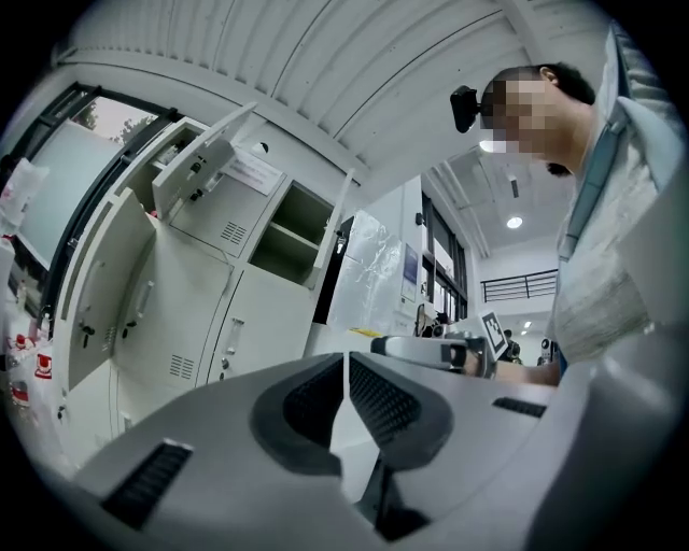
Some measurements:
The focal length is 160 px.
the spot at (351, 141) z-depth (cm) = 131.6
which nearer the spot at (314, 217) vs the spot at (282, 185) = spot at (282, 185)
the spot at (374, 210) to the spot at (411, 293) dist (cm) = 104.0
